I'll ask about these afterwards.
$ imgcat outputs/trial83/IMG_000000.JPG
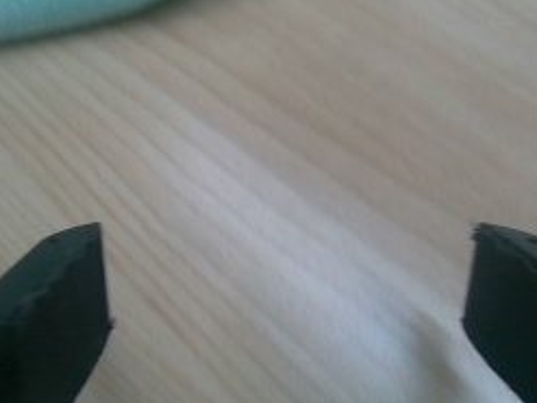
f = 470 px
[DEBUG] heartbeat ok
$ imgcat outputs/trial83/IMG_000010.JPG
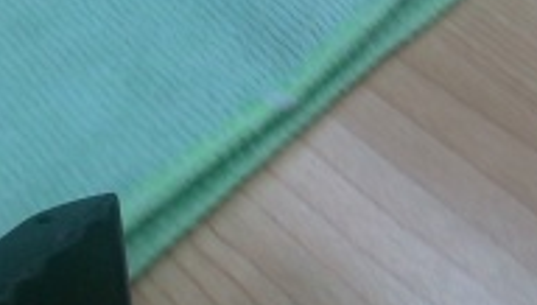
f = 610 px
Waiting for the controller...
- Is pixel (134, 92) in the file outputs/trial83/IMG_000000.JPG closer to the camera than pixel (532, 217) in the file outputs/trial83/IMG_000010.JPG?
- no
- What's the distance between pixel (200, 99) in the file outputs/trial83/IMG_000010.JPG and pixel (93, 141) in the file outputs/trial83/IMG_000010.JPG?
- ~24 mm
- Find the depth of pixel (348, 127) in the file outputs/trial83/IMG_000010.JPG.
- ~131 mm
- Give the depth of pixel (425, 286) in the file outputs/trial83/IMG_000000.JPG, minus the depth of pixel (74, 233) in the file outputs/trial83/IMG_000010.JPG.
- 52 mm
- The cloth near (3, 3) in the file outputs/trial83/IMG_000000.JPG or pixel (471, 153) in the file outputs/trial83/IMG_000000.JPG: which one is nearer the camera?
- pixel (471, 153) in the file outputs/trial83/IMG_000000.JPG
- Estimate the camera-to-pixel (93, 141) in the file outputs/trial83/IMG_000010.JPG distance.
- ~136 mm
